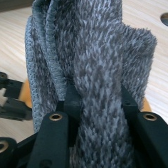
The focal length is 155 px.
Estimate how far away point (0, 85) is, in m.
0.16
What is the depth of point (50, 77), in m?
0.10
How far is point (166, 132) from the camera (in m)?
0.06
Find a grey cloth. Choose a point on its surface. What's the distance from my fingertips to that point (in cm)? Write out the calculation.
Where the fingertips would meet: at (93, 91), depth ≈ 11.2 cm
Grey cloth: at (97, 68), depth ≈ 7.9 cm
Ahead = object depth − fingertip depth = 7.9 − 11.2 = -3.3 cm
Right of the fingertips ≈ 0.0 cm
Down from the fingertips ≈ -1.4 cm
Straight-line distance = √(ahead² + right² + down²) = √((-3.3)² + 0.0² + (-1.4)²) = 3.6 cm
